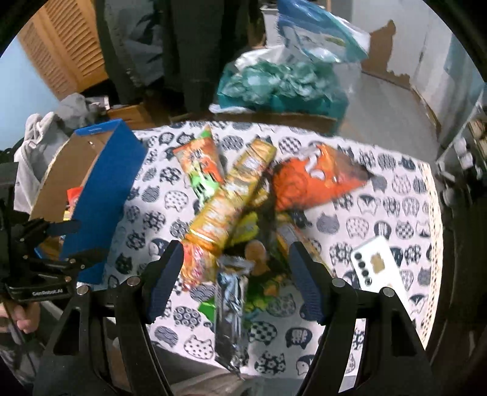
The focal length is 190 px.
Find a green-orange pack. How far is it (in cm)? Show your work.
Position in the image: (200, 164)
Edges: (186, 174), (218, 159)
Span in the image = √((218 - 186)² + (174 - 159)²) = 35 px
Real span ≈ 5.2 cm
Distance from the camera = focal length · real span / span in the image = 190 · 5.2 / 35 = 28.2 cm
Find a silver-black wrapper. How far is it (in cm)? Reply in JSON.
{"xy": [230, 307], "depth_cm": 16.3}
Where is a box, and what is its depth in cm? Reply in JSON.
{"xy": [103, 197], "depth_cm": 27.6}
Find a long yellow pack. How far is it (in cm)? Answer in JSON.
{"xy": [231, 197], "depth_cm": 22.3}
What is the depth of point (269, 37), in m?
0.479
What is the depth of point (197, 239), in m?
0.187
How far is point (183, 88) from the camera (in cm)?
43.9
